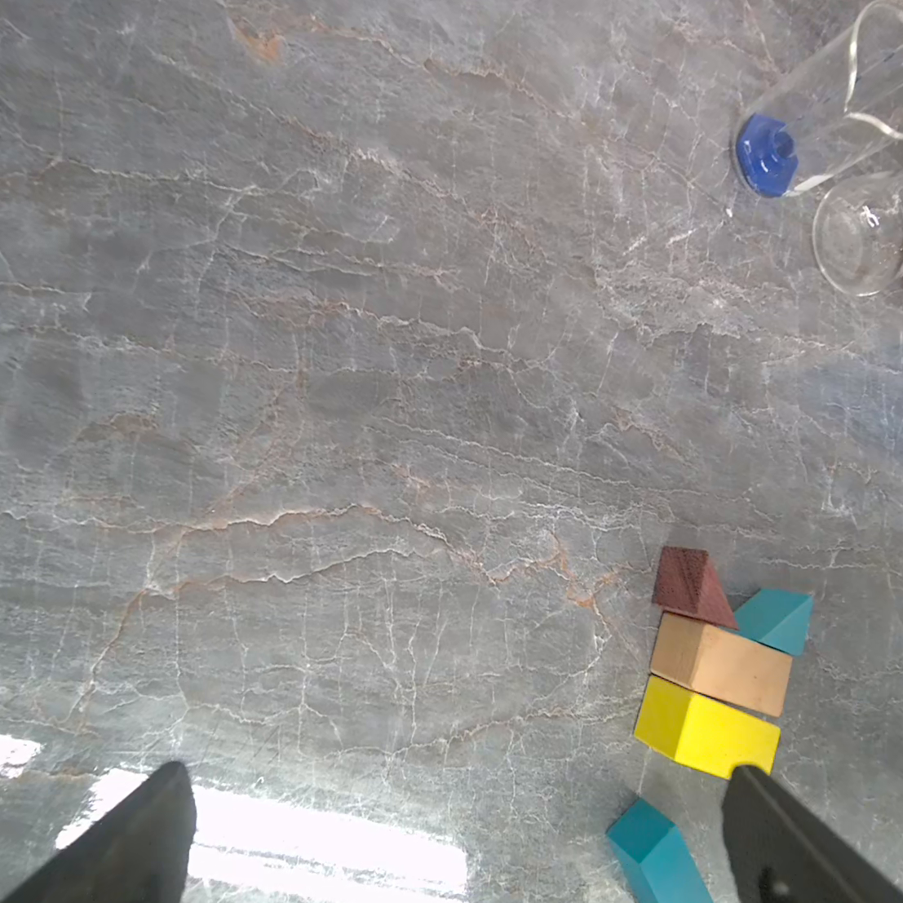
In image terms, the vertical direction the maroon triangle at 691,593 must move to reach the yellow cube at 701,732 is down.
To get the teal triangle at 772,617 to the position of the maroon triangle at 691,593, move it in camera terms 2.0 inches to the left, 0.6 inches up and 0.9 inches back.
